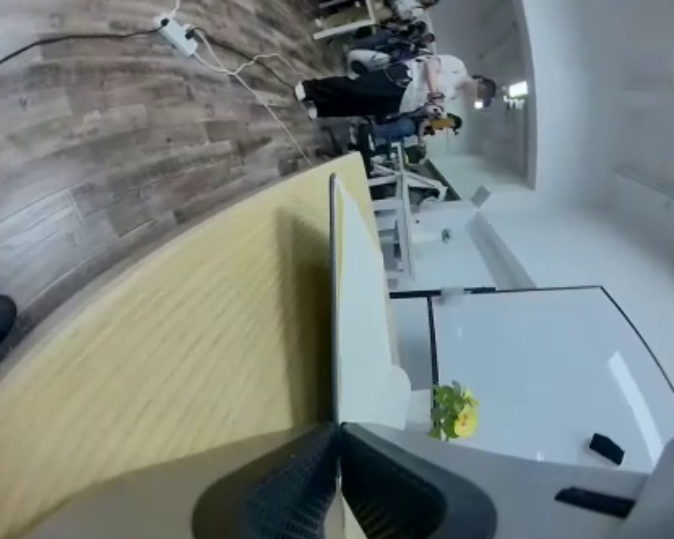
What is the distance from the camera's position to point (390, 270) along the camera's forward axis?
1758mm

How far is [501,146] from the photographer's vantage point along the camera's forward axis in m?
3.952

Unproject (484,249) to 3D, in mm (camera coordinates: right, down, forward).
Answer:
(1337, -212, 2041)

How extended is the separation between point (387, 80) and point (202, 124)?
62.04 inches

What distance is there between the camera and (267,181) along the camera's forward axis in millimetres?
1460

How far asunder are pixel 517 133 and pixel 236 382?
535.7 cm

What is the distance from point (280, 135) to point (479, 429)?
1946mm

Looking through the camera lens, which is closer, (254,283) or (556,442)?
(254,283)

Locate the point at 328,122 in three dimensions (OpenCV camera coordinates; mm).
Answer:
(-93, -1633, 2562)

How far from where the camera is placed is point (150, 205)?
742mm

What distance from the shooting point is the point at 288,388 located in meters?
0.110

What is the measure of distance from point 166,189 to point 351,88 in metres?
1.772

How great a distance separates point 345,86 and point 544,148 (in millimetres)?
2079

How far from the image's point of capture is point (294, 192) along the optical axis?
0.150m

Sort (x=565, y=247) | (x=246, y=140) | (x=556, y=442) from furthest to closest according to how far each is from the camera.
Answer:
(x=565, y=247)
(x=246, y=140)
(x=556, y=442)

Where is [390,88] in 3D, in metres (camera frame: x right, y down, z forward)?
(0.428, -1.514, 1.812)

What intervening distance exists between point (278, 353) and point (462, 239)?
255.4 cm

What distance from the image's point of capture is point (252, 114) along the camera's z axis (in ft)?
4.397

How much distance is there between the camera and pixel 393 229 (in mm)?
2304

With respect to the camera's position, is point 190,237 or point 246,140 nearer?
point 190,237

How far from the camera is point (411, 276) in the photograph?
65.94 inches

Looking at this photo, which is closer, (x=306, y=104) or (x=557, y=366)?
(x=557, y=366)

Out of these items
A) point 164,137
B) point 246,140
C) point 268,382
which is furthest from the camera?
point 246,140
